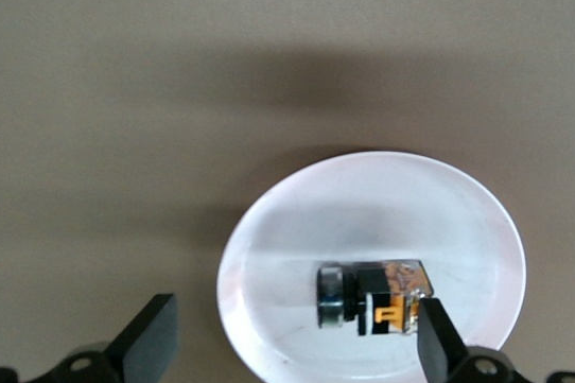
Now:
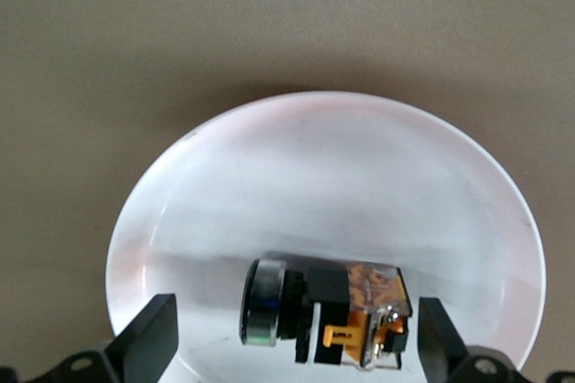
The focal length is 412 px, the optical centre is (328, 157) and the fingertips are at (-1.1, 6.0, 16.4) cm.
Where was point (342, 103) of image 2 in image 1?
[367, 156]
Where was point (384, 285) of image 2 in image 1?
[412, 275]
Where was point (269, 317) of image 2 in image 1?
[337, 308]
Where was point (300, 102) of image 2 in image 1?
[338, 159]
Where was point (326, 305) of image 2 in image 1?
[375, 296]
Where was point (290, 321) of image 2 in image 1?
[351, 309]
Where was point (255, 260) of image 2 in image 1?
[318, 268]
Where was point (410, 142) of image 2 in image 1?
[418, 174]
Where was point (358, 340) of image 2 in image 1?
[399, 315]
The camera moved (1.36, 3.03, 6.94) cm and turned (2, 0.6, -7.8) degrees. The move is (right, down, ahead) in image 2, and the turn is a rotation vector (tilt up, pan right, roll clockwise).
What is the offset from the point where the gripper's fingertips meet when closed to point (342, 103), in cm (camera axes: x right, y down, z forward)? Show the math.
In image 1: (367, 156)
Lens distortion: small
Corrected for the turn = (367, 156) rotated by (-2, -0.6, 7.8) degrees = (361, 175)
Parallax in y = 175 - 103 = 72 px
Pixels from centre = 175 - 157 = 18 px
Depth = (focal length * move down - pixels from centre * move ahead) / parallax = (412 * 3.03 - 18 * 6.94) / 72 = (1248.36 - 124.92) / 72 = 1123.44 / 72 = 15.6 cm
Right of the camera = (x - centre x) * depth / focal length = (342 - 328) * 15.6 / 412 = 0.5 cm
Down from the camera = (y - centre y) * depth / focal length = (103 - 157) * 15.6 / 412 = -2.0 cm
Offset = (right, down, depth) - fingertips = (0.5, -2.0, 15.6) - (-1.1, 6.0, 16.4) = (1.6, -8.0, -0.8) cm
Is that point where the fingertips would close? no
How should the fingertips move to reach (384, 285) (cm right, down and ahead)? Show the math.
In image 1: (412, 275)
Lens distortion: small, but there's too little parallax to triangulate reliably
Depth ≈ 17.4 cm
Right of the camera = (x - centre x) * depth / focal length = (384 - 328) * 17.4 / 412 = 2.4 cm
Down from the camera = (y - centre y) * depth / focal length = (285 - 157) * 17.4 / 412 = 5.4 cm
Offset = (right, down, depth) - fingertips = (2.4, 5.4, 17.4) - (-1.1, 6.0, 16.4) = (3.5, -0.6, 1.0) cm
Is that point where the fingertips would close? maybe
